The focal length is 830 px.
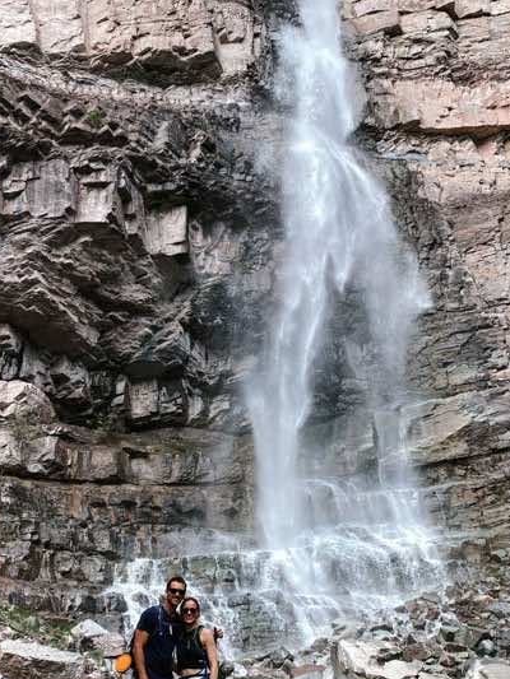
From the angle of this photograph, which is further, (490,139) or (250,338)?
(490,139)

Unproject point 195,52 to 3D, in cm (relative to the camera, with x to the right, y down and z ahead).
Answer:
(-195, -952, 2784)

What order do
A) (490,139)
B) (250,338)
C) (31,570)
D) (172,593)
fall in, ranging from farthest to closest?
(490,139)
(250,338)
(31,570)
(172,593)

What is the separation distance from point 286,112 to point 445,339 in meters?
10.7

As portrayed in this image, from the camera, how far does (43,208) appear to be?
22.0 metres

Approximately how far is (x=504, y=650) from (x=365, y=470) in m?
7.97

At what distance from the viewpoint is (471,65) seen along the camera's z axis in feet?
102

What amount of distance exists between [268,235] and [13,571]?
1299 cm

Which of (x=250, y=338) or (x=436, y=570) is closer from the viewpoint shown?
(x=436, y=570)

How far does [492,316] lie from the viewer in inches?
946

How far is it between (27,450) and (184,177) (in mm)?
9470

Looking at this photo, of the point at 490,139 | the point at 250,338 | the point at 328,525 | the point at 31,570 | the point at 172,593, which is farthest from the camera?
the point at 490,139

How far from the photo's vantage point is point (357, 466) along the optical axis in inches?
865

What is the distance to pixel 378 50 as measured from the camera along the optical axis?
107 ft

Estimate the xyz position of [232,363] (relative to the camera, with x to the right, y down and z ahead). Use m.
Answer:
(-0.63, 0.70, 24.03)

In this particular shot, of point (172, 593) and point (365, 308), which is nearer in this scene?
point (172, 593)

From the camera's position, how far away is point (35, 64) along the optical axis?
26.1 metres

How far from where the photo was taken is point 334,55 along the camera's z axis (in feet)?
109

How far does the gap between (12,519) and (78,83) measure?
14652 millimetres

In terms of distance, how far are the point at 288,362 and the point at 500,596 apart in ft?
32.4

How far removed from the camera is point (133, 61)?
90.5ft

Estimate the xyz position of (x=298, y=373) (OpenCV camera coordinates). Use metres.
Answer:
(1.29, 1.01, 24.19)

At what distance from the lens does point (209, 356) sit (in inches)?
943
